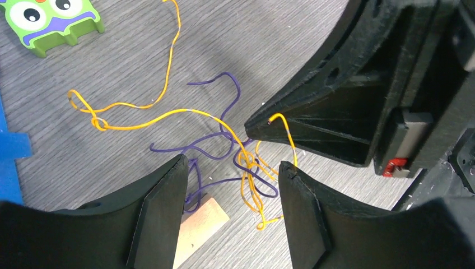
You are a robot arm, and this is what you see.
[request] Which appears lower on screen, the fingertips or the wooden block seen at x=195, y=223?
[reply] The wooden block seen at x=195, y=223
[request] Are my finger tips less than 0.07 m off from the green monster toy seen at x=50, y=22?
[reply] No
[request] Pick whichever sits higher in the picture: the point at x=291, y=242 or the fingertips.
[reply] The fingertips
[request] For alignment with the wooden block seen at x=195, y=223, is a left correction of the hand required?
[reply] Yes
